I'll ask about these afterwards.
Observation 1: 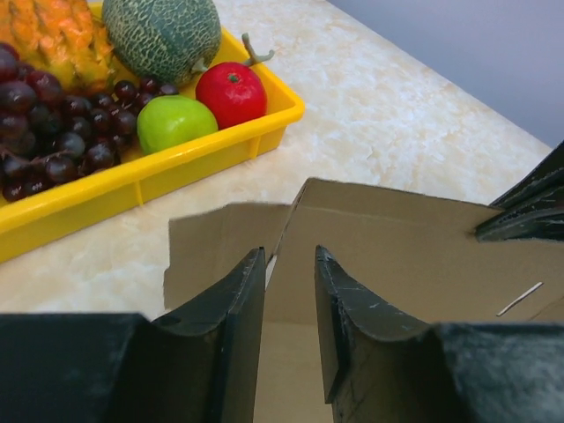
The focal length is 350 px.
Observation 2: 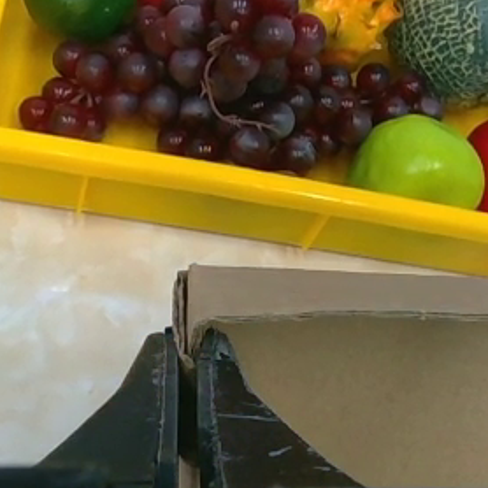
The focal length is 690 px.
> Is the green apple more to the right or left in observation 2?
Right
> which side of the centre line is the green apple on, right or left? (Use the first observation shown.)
Left
